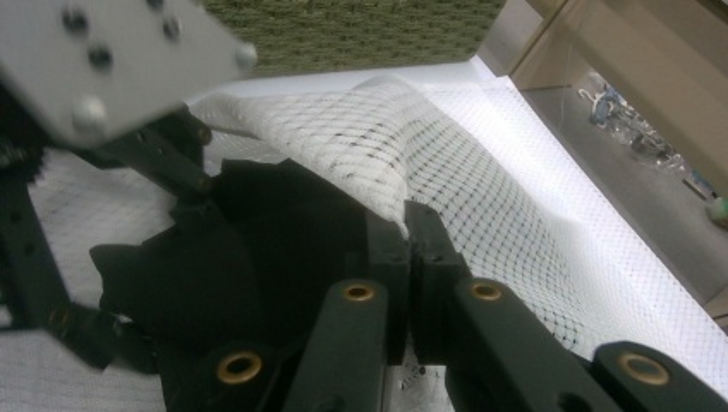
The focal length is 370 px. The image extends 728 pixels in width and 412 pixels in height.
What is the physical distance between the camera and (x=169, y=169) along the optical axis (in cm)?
15.4

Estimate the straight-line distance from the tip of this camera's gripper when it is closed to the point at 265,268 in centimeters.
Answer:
7.8

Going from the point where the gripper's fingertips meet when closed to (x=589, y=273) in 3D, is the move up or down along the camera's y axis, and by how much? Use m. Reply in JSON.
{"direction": "down", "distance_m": 0.053}

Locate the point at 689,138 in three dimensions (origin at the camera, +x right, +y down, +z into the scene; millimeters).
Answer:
(1137, -235, 1292)

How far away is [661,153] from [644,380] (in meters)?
2.066

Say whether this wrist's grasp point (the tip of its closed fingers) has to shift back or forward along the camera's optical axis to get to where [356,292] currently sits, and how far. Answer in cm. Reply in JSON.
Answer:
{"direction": "back", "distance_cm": 4.0}

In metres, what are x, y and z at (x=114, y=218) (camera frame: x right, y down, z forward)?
(-0.148, 0.008, 0.220)

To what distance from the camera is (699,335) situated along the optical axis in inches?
12.75

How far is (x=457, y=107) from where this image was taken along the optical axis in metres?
0.392

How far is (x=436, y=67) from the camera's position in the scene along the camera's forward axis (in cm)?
42.2

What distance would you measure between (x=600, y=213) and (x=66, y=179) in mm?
439

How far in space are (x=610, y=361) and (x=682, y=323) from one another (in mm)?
373

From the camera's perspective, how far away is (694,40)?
1.198 m

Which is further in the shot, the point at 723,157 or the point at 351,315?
the point at 723,157

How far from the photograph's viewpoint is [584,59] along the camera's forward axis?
147.6 cm

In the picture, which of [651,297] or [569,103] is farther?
[569,103]

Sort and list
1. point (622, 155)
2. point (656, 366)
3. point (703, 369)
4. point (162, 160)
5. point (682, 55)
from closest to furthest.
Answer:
point (656, 366), point (162, 160), point (703, 369), point (682, 55), point (622, 155)

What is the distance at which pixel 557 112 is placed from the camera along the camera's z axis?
1688 millimetres

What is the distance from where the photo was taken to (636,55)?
1.315m

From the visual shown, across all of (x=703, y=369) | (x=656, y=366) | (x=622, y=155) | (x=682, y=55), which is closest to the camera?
(x=656, y=366)

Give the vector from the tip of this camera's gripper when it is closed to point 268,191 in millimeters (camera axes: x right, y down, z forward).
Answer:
(-55, -14, 72)

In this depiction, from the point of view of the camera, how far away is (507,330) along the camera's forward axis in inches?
2.38

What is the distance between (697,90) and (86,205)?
166.5 centimetres

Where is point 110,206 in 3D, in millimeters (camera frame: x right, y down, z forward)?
(-151, 1, 222)

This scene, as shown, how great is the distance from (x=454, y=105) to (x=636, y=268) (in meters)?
0.233

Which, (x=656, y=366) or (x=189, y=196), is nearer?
(x=656, y=366)

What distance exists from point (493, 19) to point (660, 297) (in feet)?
1.067
